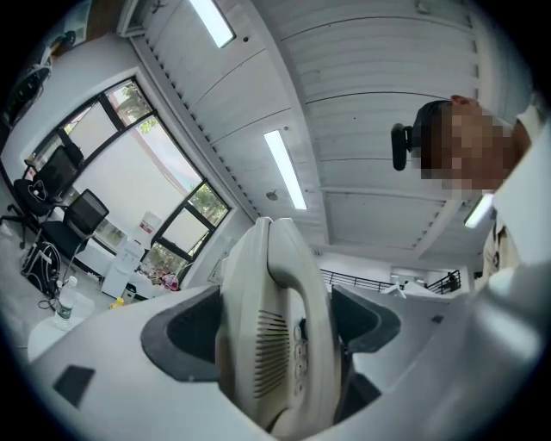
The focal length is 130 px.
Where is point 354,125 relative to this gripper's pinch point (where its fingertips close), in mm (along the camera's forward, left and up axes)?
(1022, -865, 1155)

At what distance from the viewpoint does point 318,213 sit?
2626mm

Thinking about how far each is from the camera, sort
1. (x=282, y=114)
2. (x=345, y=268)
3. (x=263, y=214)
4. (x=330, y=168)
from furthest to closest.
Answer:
(x=345, y=268) → (x=263, y=214) → (x=330, y=168) → (x=282, y=114)

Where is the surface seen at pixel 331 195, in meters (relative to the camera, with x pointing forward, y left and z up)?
(2.114, -0.949, 0.465)

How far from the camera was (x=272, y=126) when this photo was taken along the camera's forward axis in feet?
5.058

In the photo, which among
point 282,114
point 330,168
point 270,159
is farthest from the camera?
point 270,159

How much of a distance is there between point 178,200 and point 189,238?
0.857m

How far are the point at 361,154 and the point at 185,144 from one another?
9.723ft

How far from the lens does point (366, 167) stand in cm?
145.6

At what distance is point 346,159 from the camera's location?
1.515 m

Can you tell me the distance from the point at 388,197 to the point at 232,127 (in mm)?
2698

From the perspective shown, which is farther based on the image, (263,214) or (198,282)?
(263,214)

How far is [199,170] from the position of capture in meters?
2.512

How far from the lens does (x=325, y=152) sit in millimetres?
1566

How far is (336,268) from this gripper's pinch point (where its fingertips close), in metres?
9.209

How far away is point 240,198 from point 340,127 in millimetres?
2558

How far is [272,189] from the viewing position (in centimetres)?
265.4

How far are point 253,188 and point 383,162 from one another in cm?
245.8

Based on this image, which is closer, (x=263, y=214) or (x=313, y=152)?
(x=313, y=152)

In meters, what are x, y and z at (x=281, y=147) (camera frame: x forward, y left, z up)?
(1.364, -0.050, 0.861)

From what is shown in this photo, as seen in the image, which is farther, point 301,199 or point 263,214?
point 263,214

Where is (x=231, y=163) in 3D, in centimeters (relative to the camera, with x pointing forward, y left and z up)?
(247.6, 94.4, 124.0)

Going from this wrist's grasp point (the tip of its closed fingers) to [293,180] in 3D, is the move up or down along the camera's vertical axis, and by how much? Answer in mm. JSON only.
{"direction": "up", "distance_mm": 630}

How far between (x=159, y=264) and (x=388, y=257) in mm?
4872

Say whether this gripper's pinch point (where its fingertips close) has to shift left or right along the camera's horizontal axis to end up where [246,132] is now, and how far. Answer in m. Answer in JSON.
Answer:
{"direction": "left", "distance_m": 0.476}

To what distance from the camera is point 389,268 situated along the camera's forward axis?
6443 mm

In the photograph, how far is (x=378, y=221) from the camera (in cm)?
204.8
